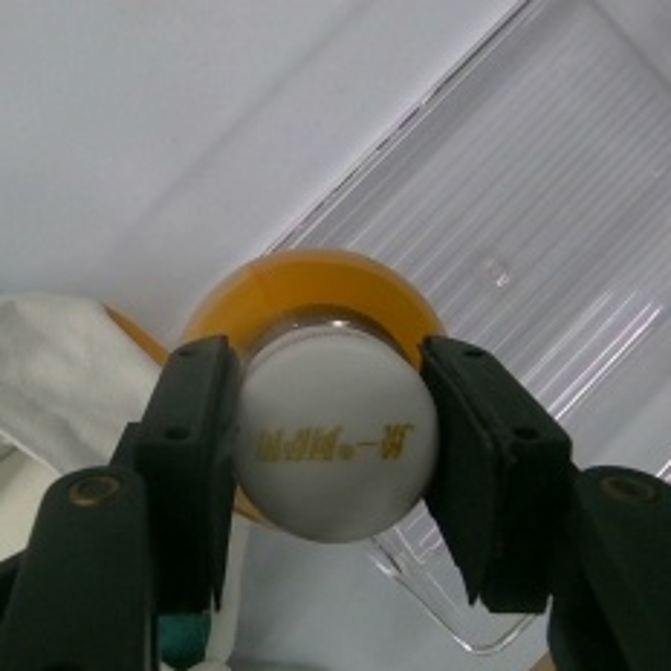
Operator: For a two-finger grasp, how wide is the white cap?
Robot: about 2.8 cm
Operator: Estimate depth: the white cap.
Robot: about 9.1 cm
